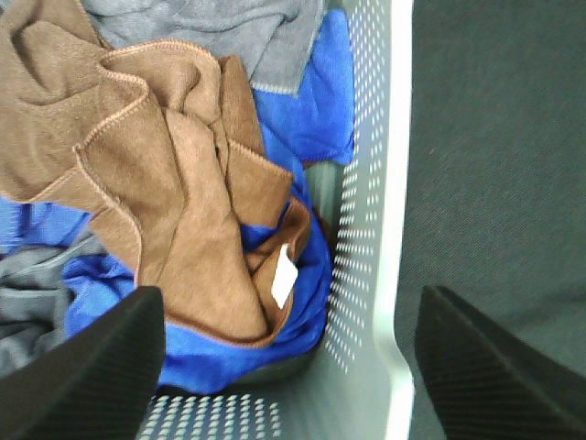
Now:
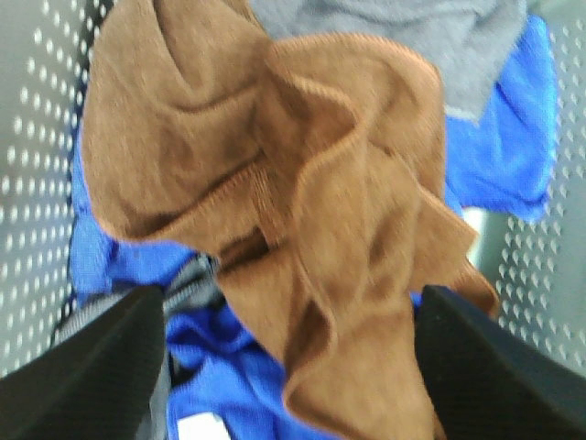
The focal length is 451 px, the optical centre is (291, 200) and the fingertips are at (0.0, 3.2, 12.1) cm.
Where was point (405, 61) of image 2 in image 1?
[193, 53]
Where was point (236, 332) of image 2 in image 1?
[112, 265]
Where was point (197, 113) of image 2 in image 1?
[49, 106]
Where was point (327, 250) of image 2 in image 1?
[126, 179]
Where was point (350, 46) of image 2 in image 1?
[161, 48]
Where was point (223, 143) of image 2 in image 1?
[76, 126]
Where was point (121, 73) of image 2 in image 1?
out of view
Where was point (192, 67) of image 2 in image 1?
[47, 76]
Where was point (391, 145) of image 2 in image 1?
[191, 111]
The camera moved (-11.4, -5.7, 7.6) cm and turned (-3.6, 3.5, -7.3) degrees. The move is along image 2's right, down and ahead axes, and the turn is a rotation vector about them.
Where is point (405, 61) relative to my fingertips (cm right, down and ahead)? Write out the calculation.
Match in image 1: (193, 53)
Lens distortion: small
Without the rotation = (193, 53) rotated by (3.6, -3.5, 7.3) degrees = (183, 5)
Shift in x = 183 - 405 = -222 px
Pixels from centre = 183 - 291 = -108 px
Depth = (focal length * move right - pixels from centre * move ahead) / shift = (451 * (-11.4) - (-108) * 7.6) / (-222) = (-5141.4 - (-820.8)) / (-222) = -4320.6 / (-222) = 19.5 cm
Right of the camera = (x - centre x) * depth / focal length = (405 - 291) * 19.5 / 451 = 4.9 cm
Down from the camera = (y - centre y) * depth / focal length = (61 - 200) * 19.5 / 451 = -6.0 cm
From the fingertips = (right, down, depth) - fingertips = (4.9, -6.0, 19.5) - (0.0, 3.2, 12.1) = (4.9, -9.2, 7.4) cm
Is that point where the fingertips would close? no
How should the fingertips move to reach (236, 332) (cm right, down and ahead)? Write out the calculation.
Match in image 1: (112, 265)
Lens distortion: small
Without the rotation = (112, 265) rotated by (3.6, -3.5, 7.3) degrees = (75, 212)
Shift in x = 75 - 236 = -161 px
Pixels from centre = 75 - 291 = -216 px
Depth = (focal length * move right - pixels from centre * move ahead) / shift = (451 * (-11.4) - (-216) * 7.6) / (-161) = (-5141.4 - (-1641.6)) / (-161) = -3499.8 / (-161) = 21.7 cm
Right of the camera = (x - centre x) * depth / focal length = (236 - 291) * 21.7 / 451 = -2.6 cm
Down from the camera = (y - centre y) * depth / focal length = (332 - 200) * 21.7 / 451 = 6.4 cm
From the fingertips = (right, down, depth) - fingertips = (-2.6, 6.4, 21.7) - (0.0, 3.2, 12.1) = (-2.6, 3.2, 9.6) cm
Is that point where the fingertips would close? no
